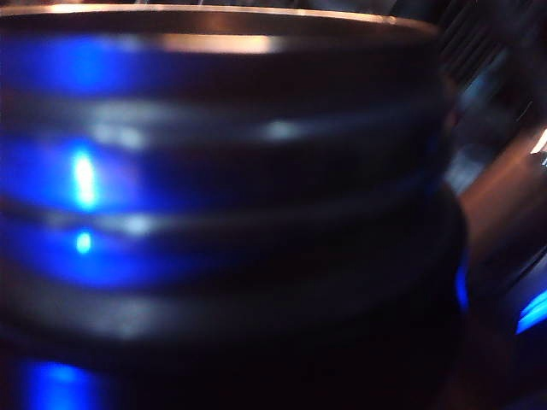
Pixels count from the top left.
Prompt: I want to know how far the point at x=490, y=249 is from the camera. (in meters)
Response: 0.297

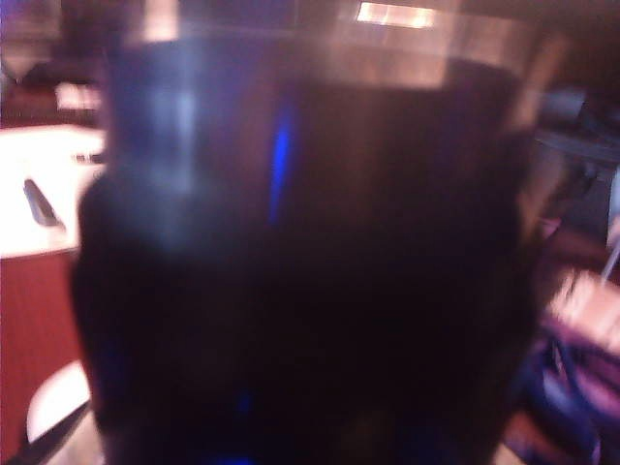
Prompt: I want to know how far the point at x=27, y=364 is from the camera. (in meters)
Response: 0.248

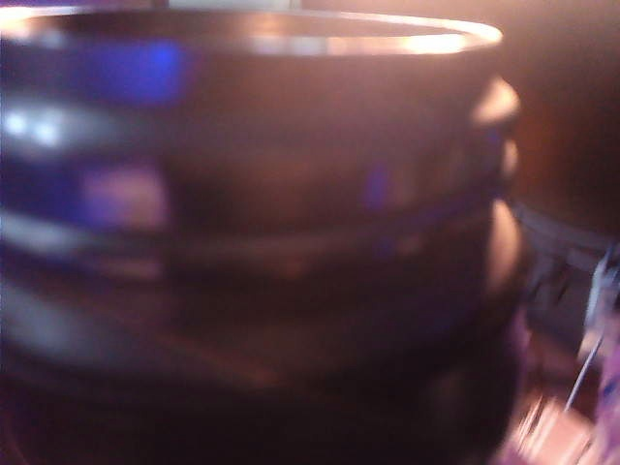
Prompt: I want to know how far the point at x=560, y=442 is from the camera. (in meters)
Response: 0.352

